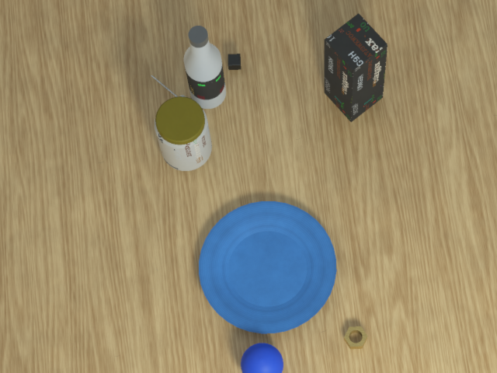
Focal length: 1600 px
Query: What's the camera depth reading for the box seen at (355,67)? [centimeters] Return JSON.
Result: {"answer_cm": 244}
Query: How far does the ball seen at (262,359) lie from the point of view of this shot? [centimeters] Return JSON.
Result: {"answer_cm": 245}
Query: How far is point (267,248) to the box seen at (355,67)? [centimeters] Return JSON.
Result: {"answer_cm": 34}
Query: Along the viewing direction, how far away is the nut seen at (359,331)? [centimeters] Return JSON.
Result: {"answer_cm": 251}
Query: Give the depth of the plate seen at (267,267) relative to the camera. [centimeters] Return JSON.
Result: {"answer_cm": 256}
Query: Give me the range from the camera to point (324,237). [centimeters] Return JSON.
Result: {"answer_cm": 256}
